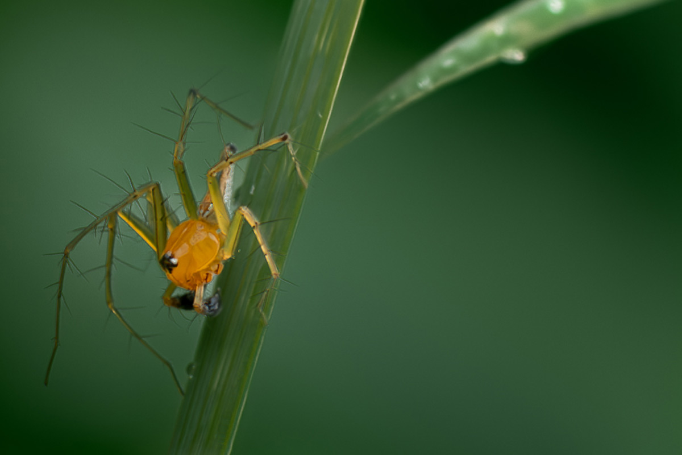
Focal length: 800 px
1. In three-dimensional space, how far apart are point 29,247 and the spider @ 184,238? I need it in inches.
0.6 inches.
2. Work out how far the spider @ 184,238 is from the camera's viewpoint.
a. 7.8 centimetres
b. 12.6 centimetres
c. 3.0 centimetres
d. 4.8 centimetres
c.
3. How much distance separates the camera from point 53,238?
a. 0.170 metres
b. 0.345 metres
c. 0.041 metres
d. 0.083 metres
c.
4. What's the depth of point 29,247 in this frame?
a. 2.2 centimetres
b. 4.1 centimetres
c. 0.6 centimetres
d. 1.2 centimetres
b.
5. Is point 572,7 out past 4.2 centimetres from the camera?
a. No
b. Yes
a.
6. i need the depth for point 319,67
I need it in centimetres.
2.2 centimetres.
